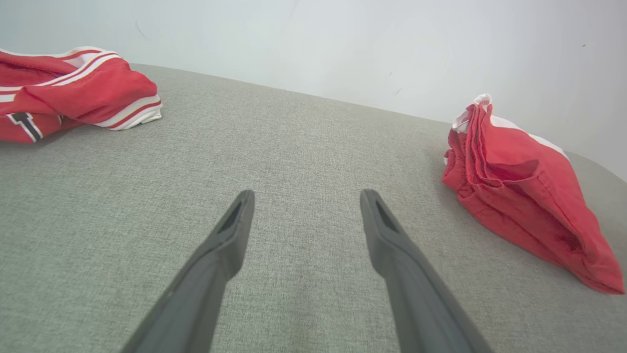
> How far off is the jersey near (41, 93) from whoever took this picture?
around 20.1 centimetres
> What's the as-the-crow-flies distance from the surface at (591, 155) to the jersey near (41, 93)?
around 118.0 centimetres
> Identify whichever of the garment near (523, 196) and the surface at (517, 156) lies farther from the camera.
the surface at (517, 156)
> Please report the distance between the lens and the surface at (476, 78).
around 63.6 centimetres
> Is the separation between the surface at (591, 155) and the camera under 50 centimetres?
no
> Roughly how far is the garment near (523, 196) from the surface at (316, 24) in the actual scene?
around 51.8 centimetres
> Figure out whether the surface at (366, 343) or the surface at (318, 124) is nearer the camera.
the surface at (366, 343)
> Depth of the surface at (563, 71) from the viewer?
around 62.7 centimetres
